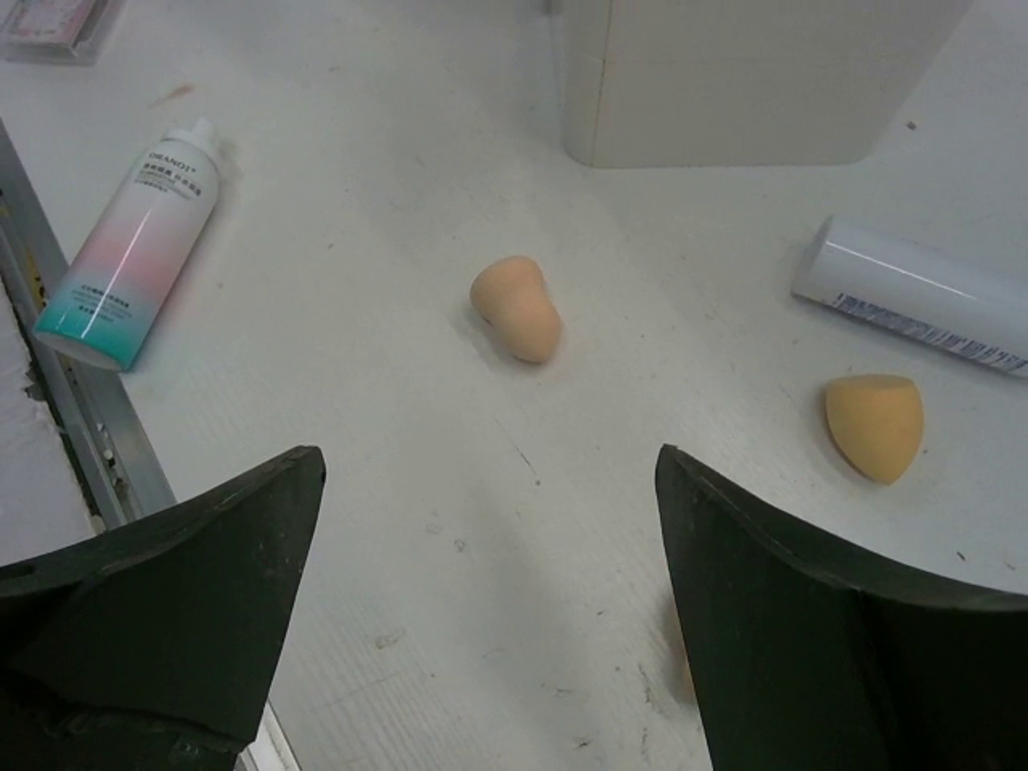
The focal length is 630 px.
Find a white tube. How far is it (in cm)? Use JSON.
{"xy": [890, 281], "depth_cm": 30.9}
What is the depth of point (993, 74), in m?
0.407
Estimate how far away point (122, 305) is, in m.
0.315
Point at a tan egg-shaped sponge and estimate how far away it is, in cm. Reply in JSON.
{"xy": [876, 410], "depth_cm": 28.4}
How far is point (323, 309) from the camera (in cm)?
35.1
